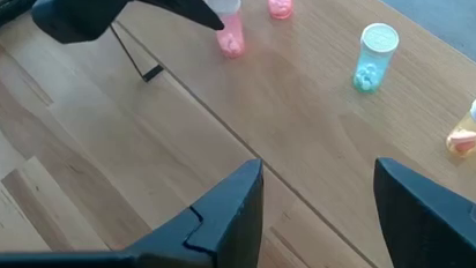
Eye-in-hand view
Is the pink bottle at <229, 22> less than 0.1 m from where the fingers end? no
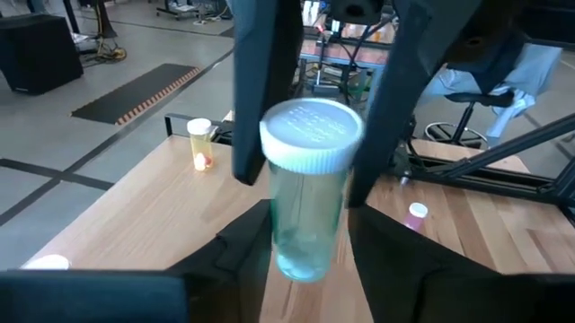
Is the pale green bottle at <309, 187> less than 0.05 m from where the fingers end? yes
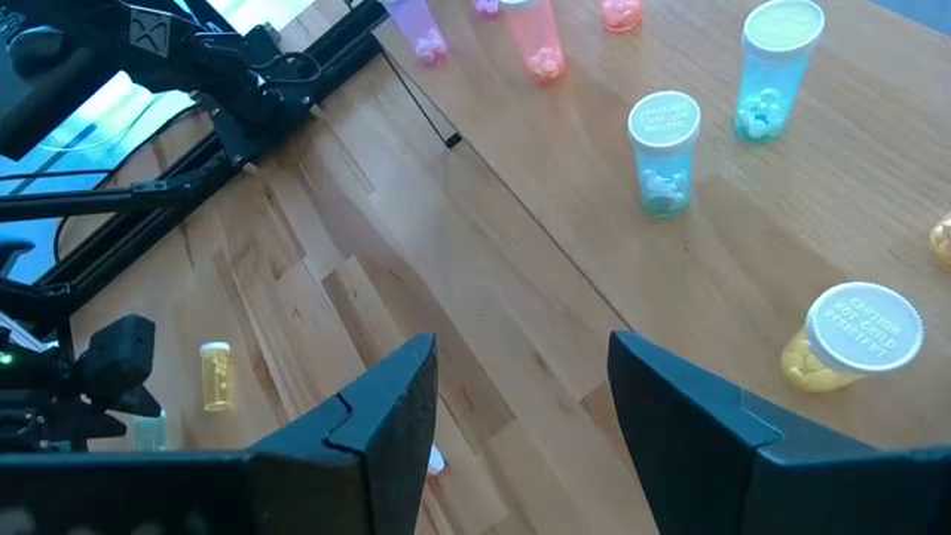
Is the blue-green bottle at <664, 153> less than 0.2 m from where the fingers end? yes
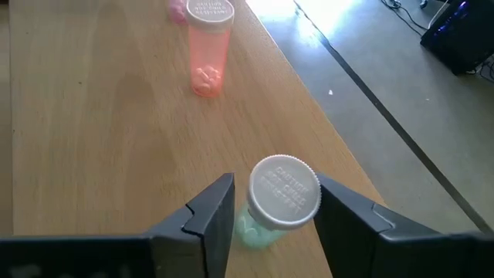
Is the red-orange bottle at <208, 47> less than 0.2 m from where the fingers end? yes
